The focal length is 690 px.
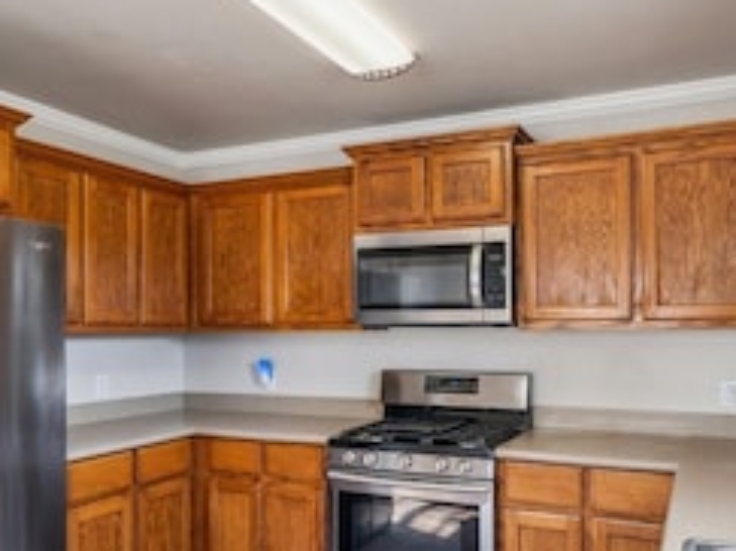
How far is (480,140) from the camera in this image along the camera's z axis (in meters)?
3.17

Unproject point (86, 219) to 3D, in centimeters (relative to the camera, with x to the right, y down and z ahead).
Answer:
(-130, -23, 339)

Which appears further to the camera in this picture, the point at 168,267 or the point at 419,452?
the point at 168,267

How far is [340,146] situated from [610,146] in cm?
136

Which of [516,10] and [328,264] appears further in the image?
[328,264]

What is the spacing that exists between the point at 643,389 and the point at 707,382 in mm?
275

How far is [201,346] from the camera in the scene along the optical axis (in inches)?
168

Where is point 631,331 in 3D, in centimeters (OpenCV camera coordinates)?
(124, 28, 312)

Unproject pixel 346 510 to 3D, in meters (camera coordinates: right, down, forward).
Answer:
(-0.08, 1.07, 3.00)

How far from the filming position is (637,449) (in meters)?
2.73

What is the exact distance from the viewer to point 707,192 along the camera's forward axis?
2.79 metres

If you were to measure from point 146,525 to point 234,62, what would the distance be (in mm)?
2097

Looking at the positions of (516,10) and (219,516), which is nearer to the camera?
(516,10)

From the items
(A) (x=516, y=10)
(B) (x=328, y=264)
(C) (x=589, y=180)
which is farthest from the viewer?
(B) (x=328, y=264)

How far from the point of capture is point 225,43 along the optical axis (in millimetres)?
2743

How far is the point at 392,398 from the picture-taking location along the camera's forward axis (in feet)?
11.7

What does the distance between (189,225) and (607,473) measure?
2611 millimetres

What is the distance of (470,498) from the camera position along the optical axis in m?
2.73

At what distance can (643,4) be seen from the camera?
7.80 ft

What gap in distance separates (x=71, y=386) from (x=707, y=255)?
121 inches

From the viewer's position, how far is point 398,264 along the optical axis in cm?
329

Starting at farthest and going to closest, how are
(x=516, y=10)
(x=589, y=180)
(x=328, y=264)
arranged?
(x=328, y=264) > (x=589, y=180) > (x=516, y=10)

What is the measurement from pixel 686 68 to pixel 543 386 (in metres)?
1.54
